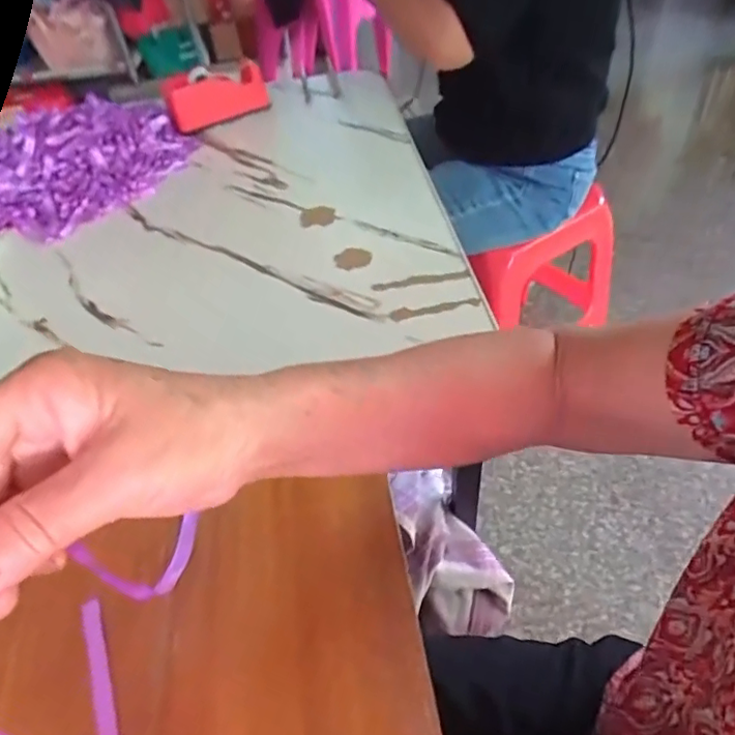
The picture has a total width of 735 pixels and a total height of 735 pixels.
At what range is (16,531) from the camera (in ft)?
0.596

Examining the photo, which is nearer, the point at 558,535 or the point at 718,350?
the point at 718,350

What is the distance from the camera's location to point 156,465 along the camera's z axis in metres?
0.197

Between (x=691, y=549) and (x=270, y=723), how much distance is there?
103.5 cm

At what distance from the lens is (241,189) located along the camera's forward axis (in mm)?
792

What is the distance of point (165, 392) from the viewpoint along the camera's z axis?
0.678 ft

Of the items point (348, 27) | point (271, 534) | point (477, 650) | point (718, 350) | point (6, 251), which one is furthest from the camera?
point (348, 27)

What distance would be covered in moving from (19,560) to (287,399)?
0.107 metres

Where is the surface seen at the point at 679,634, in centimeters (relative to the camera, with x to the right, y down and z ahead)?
(17.7, 15.1, 34.0)

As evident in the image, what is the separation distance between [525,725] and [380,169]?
0.683 m

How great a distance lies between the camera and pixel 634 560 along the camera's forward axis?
1124 mm

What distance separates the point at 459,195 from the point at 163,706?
0.908m

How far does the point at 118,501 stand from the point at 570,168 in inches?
38.75

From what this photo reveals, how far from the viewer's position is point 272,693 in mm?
315

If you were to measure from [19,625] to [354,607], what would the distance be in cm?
19.3

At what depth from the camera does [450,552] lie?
2.070 ft

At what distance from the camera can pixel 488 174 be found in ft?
3.315

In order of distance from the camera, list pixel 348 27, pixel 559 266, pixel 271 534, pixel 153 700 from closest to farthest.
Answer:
1. pixel 153 700
2. pixel 271 534
3. pixel 559 266
4. pixel 348 27

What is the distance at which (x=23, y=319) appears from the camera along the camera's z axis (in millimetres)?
642

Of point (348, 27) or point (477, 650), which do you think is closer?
point (477, 650)

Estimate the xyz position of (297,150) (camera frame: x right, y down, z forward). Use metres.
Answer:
(-0.109, -0.339, 0.939)

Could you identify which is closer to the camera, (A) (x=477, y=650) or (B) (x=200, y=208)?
(A) (x=477, y=650)

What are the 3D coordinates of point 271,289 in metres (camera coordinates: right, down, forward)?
(-0.102, -0.083, 0.639)
